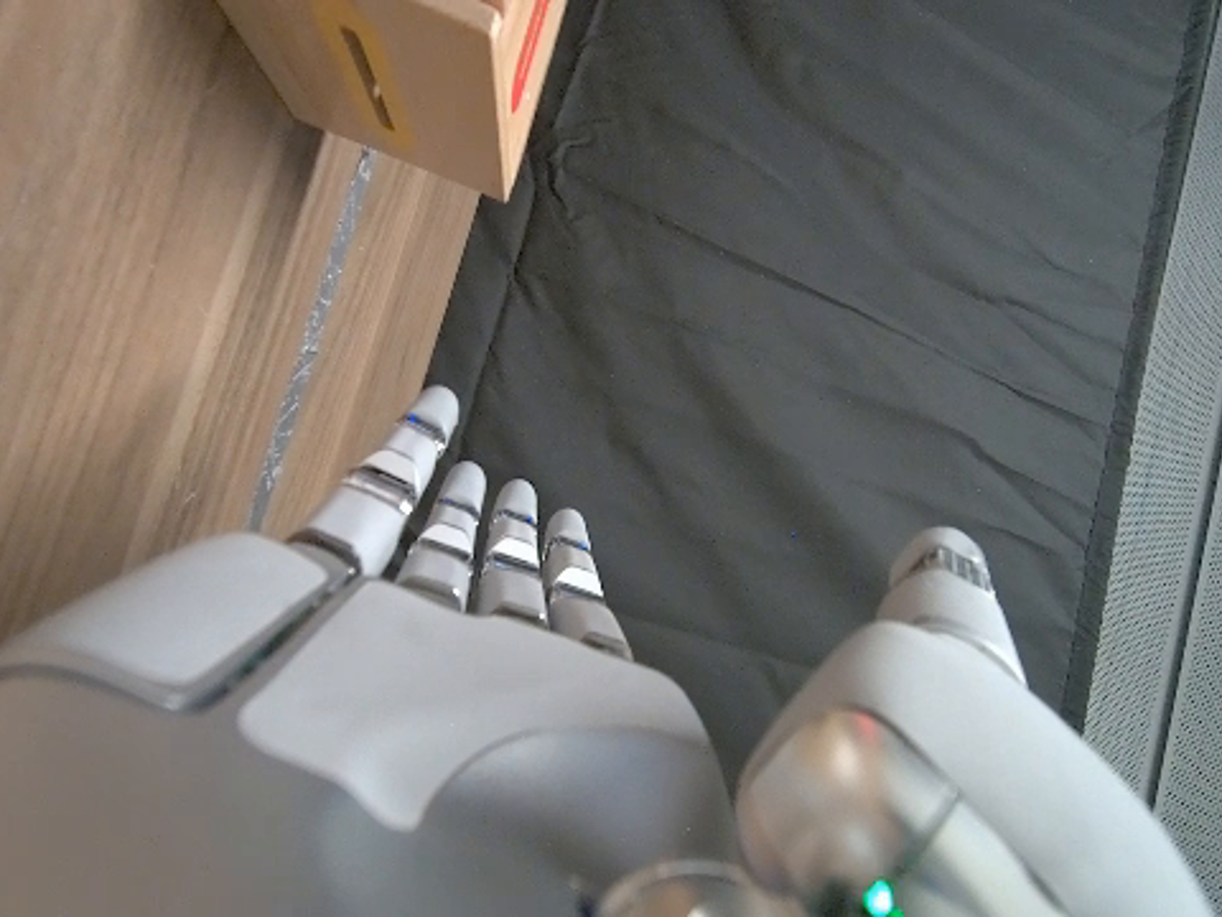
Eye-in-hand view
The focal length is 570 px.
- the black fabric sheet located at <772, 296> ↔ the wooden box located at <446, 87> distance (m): 0.534
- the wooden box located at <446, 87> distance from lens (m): 0.172
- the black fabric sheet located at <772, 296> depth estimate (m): 0.637
